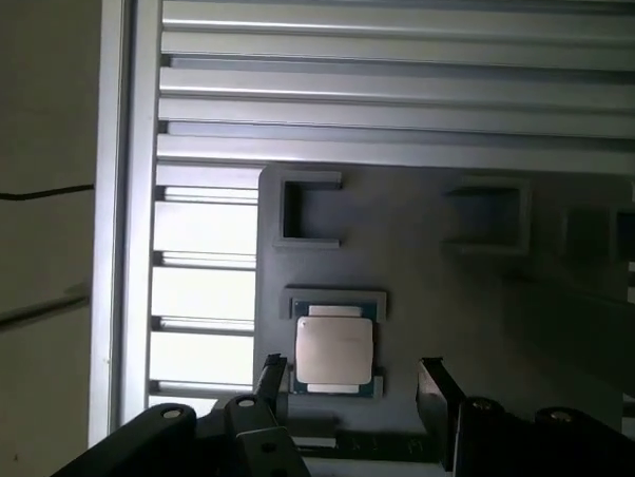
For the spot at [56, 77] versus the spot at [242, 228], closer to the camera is the spot at [242, 228].
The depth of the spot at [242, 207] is 0.251 m.
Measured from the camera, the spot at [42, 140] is 1.087 m away.
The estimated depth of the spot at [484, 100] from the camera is 0.246 m.
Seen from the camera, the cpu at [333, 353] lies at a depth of 0.229 m.
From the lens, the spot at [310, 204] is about 0.244 m away.
